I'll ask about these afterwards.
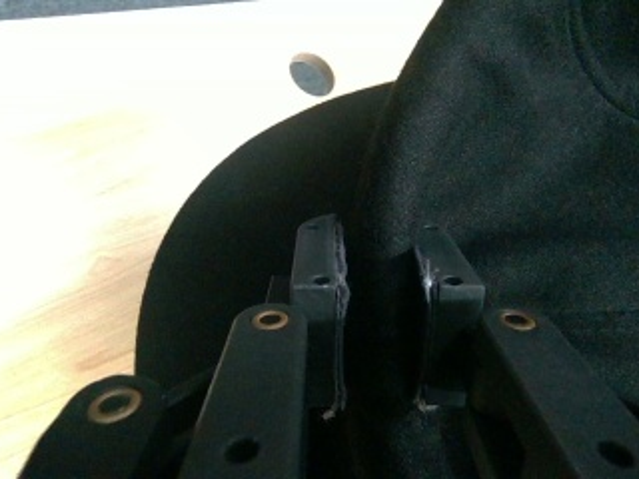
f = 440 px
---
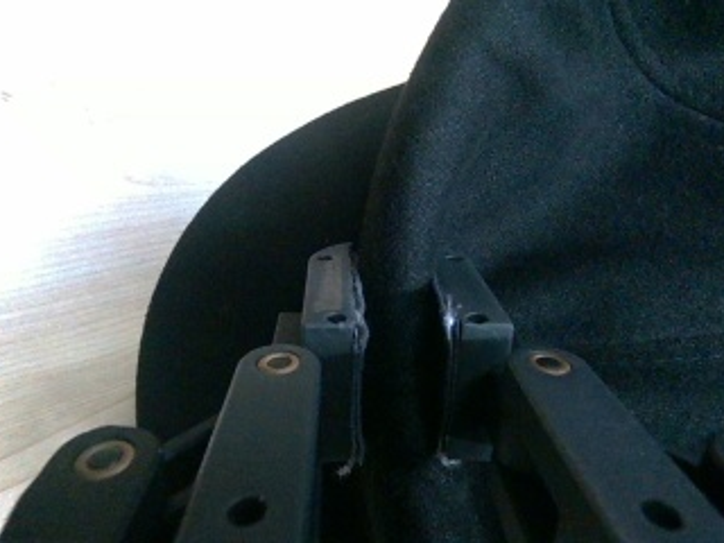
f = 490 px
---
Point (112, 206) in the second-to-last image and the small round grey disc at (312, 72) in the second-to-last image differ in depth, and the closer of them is point (112, 206) in the second-to-last image.
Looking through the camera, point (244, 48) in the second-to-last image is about forty centimetres away.
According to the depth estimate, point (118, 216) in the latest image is twenty-two centimetres from the camera.
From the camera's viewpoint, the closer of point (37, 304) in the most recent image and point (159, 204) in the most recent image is point (37, 304) in the most recent image.
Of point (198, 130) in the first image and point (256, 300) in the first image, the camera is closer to point (256, 300) in the first image.
